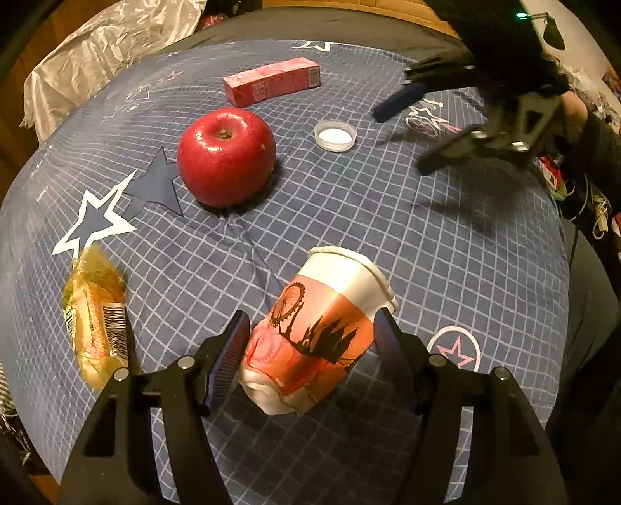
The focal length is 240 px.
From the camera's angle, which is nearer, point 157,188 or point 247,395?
point 247,395

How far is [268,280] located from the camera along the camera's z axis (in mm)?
140

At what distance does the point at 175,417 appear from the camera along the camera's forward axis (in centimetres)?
4.9

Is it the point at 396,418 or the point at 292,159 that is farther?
the point at 292,159

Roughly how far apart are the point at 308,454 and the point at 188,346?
0.300ft

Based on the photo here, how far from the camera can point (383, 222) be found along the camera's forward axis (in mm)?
160

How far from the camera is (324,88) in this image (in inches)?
10.37

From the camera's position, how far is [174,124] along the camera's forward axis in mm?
236

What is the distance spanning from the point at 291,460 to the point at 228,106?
354mm

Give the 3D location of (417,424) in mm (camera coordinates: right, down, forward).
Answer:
(58, 92, 100)

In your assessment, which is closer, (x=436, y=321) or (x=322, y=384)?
(x=322, y=384)

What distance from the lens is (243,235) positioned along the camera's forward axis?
15.5cm

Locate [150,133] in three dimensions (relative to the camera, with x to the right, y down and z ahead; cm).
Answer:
(-21.9, -17.0, 23.1)

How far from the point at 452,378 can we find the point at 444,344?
0.067 metres

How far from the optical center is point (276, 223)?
0.161 meters

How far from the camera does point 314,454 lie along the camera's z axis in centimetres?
9.4

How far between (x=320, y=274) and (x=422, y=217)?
102 mm

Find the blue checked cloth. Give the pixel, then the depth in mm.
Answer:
(427, 241), 154 mm
